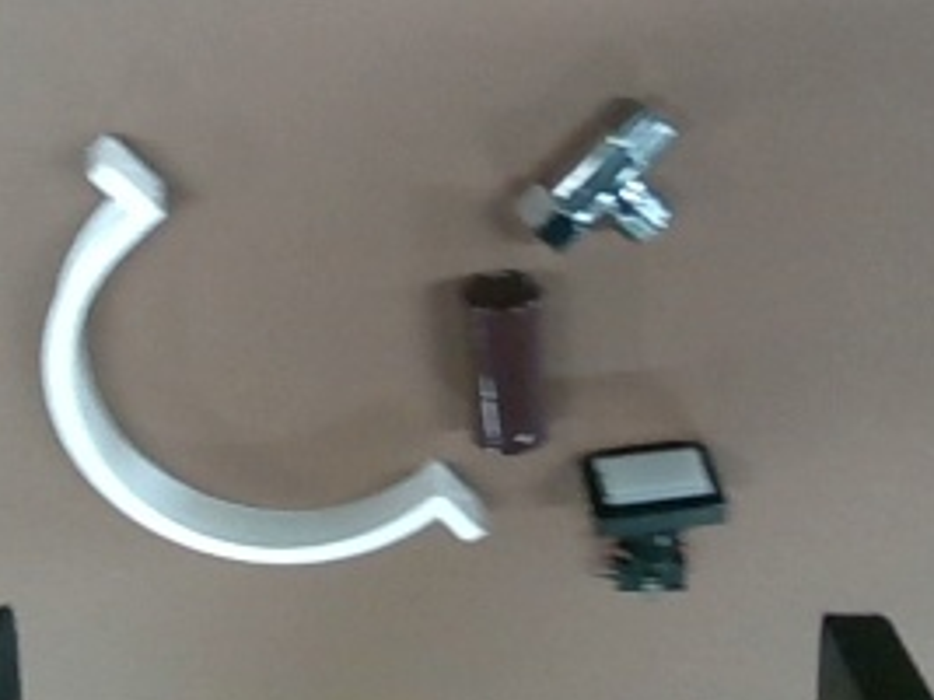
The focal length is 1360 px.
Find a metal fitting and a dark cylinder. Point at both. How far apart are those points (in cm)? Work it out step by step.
Metal fitting: pixel (599, 180), depth ≈ 46.7 cm
Dark cylinder: pixel (498, 299), depth ≈ 47.9 cm
Gap in the image plane ≈ 5.5 cm
Depth gap = 47.9 − 46.7 = 1.2 cm
Straight-line distance = √(gap in the image plane² + depth gap²) = √(5.5² + 1.2²) = 5.6 cm
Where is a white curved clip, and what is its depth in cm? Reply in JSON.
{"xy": [169, 509], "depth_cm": 49.6}
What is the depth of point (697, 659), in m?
0.578
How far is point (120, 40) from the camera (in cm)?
44.6
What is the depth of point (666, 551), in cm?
53.3
